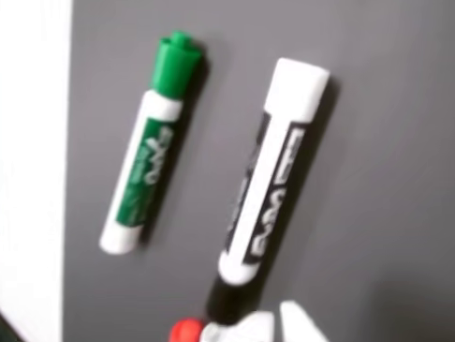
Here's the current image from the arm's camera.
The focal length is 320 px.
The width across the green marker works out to 2 cm.
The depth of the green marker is 14 cm.
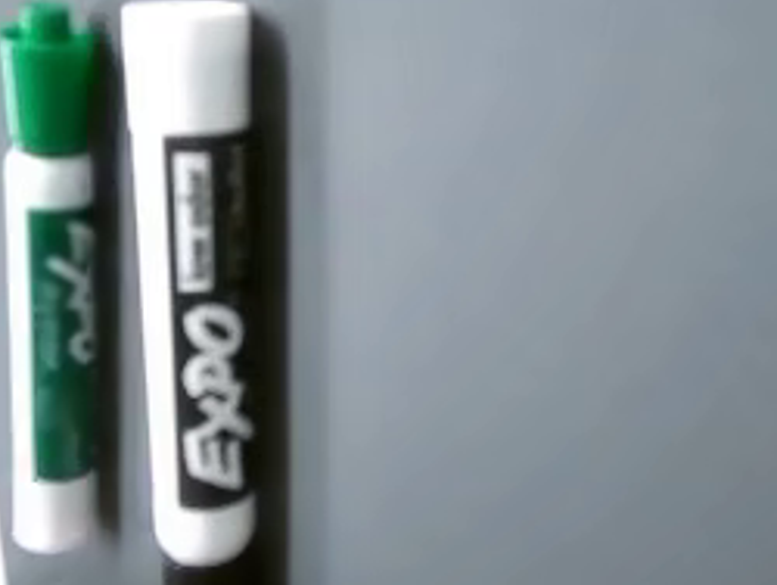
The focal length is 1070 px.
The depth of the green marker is 21 cm.
